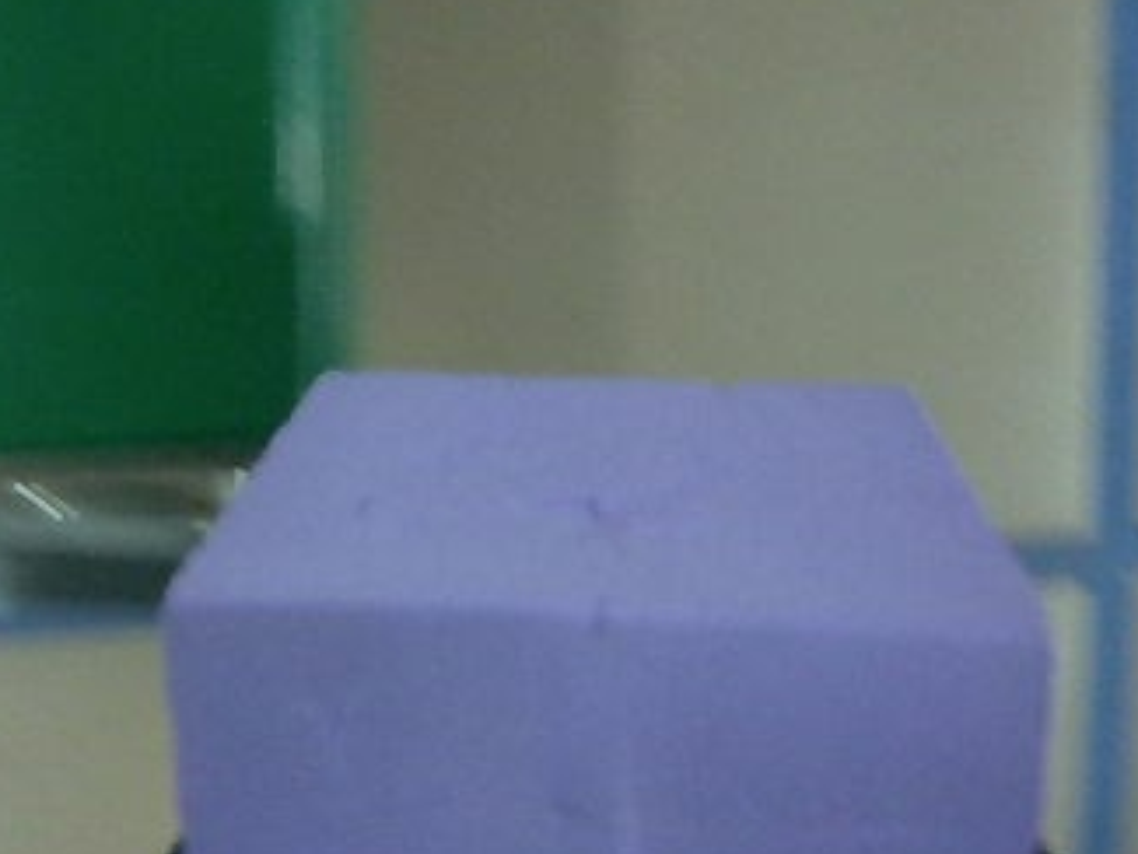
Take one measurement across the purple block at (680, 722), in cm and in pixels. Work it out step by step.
Real size: about 6.0 cm
Endpoints: (173, 722), (1045, 722)
Size in pixels = 1045 - 173 = 872 px
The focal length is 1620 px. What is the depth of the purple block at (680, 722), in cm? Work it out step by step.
Depth = focal length * real size / size in pixels = 1620 * 6.0 / 872 = 11.1 cm
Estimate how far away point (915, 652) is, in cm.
10.8
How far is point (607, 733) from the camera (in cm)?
11.0
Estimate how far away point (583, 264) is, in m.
0.296
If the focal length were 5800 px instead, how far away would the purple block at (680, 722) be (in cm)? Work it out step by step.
Depth = focal length * real size / size in pixels = 5800 * 6.0 / 872 = 39.9 cm
